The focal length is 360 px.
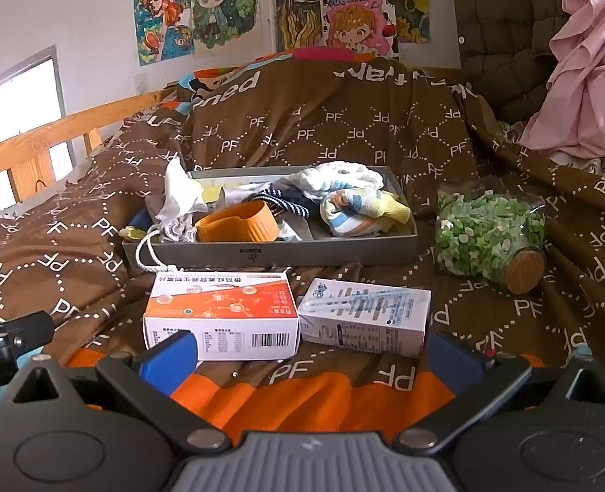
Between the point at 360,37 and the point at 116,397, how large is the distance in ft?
4.136

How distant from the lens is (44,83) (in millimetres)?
1281

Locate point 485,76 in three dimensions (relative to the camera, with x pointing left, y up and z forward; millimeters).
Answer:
(-445, 414, 730)

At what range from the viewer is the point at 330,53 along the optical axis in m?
0.827

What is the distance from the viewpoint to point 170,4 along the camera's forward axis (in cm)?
108.1

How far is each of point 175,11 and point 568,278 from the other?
4.694 feet

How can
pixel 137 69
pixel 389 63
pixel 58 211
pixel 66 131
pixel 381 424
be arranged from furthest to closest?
pixel 137 69
pixel 389 63
pixel 66 131
pixel 58 211
pixel 381 424

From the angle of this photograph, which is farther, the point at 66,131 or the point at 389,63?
the point at 389,63

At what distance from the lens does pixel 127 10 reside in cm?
109.9

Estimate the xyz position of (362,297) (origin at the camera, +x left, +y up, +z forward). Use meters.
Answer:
(-0.053, -0.046, 0.319)

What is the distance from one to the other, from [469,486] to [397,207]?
0.386m

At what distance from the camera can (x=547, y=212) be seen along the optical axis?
0.388m

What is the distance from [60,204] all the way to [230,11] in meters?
1.000

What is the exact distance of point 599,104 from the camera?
373mm

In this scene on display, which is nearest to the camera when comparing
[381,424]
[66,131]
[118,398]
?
[118,398]

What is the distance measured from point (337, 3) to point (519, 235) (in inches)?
42.50

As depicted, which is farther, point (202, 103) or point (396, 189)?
point (202, 103)

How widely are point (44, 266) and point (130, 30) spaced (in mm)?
1259

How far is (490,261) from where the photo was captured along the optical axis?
33.0 cm

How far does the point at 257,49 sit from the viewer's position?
114.1 cm

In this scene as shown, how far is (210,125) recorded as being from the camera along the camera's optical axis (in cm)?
72.9

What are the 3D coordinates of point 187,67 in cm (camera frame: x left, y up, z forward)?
(43.7, 67.1, 119.8)

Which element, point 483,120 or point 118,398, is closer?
point 118,398
